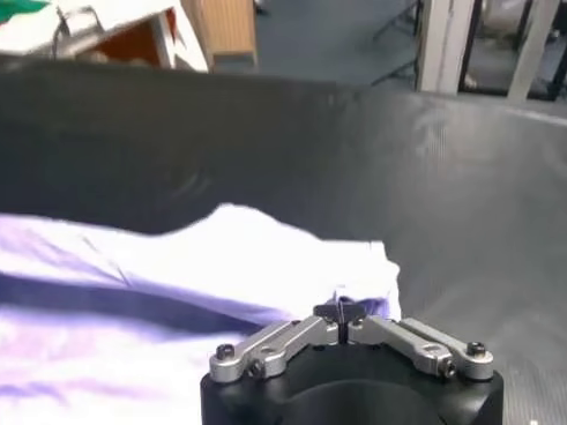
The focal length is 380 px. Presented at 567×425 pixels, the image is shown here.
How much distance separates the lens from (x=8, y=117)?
53.3cm

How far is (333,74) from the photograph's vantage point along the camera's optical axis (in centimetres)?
255.7

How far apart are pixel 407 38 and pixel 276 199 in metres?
3.148

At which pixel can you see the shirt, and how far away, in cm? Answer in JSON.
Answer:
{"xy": [180, 277], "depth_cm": 25.4}

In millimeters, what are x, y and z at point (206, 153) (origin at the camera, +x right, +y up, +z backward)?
(-84, 65, -430)

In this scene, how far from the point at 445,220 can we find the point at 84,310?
293mm

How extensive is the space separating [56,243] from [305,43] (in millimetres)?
3093

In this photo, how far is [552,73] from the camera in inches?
88.99

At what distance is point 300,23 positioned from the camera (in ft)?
11.219

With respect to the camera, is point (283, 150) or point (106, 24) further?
point (106, 24)

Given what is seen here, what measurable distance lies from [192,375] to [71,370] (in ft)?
0.241

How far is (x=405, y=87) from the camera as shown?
2269 mm

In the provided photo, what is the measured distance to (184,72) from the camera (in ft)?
1.982

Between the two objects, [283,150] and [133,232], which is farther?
[283,150]

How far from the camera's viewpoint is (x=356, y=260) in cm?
26.1

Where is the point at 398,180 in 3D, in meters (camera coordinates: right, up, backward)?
(0.114, 0.031, -0.365)

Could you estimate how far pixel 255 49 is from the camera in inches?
105.19

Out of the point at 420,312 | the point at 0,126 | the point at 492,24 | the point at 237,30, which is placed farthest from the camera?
the point at 492,24
